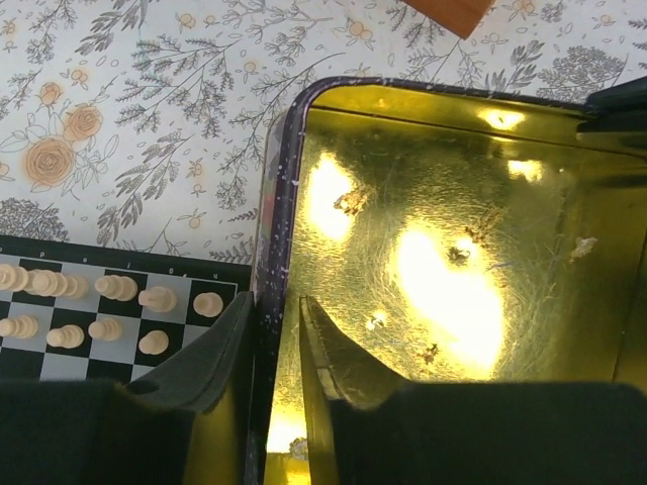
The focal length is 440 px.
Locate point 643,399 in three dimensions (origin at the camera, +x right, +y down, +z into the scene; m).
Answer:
(0.025, 0.013, 0.037)

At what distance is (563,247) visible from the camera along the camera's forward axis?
0.18 meters

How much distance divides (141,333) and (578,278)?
259 mm

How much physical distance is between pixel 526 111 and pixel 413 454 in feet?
0.41

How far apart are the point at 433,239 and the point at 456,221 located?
1.1cm

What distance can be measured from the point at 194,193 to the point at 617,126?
271 mm

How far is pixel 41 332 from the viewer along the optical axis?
285mm

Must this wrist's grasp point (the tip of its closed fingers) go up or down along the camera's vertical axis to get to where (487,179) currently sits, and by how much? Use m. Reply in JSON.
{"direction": "up", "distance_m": 0.045}

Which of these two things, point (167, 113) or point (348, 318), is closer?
point (348, 318)

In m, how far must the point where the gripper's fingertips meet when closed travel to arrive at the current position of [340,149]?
0.06

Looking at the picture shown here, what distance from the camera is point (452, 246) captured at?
6.96 inches

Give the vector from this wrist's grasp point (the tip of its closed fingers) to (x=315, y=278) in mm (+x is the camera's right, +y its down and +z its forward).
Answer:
(12, -7, 19)

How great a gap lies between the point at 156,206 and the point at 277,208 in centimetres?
24.4

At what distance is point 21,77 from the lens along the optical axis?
1.089ft

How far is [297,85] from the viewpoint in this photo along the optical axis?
0.35m

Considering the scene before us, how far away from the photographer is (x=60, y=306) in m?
0.29

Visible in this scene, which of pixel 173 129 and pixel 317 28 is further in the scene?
pixel 317 28

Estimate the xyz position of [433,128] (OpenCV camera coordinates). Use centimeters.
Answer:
(3.9, -4.1, 16.3)

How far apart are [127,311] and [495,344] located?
0.770ft

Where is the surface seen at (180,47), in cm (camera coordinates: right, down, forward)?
(-11.8, -16.0, 34.7)

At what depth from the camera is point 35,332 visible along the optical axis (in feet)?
0.94

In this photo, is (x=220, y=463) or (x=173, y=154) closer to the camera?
(x=220, y=463)

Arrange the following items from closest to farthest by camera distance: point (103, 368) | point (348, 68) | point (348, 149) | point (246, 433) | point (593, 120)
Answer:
point (246, 433)
point (593, 120)
point (348, 149)
point (103, 368)
point (348, 68)

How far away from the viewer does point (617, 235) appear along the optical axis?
6.95 inches

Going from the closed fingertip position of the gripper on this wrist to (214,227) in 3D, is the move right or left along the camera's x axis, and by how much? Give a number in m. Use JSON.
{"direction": "left", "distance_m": 0.068}

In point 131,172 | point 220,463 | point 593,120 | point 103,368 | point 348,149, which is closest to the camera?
point 220,463

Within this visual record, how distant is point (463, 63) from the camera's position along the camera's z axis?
0.36 m
